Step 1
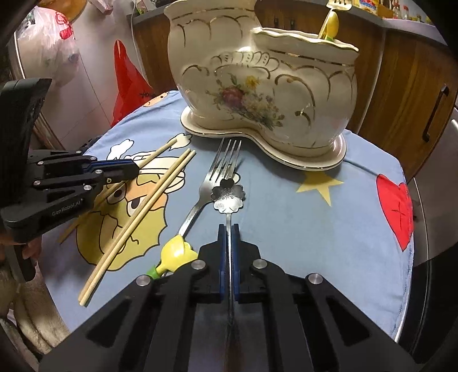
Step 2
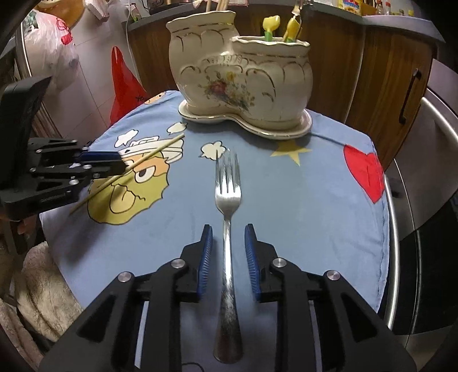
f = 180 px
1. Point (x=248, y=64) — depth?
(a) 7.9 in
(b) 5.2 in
b
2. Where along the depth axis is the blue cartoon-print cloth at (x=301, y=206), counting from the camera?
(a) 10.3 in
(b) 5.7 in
b
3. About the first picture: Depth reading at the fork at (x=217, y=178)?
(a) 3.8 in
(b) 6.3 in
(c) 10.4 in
b
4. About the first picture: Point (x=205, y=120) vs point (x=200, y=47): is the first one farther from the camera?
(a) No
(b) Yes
b
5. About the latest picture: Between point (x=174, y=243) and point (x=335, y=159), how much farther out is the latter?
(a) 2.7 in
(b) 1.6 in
b
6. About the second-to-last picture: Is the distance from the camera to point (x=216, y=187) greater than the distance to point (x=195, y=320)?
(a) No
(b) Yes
b
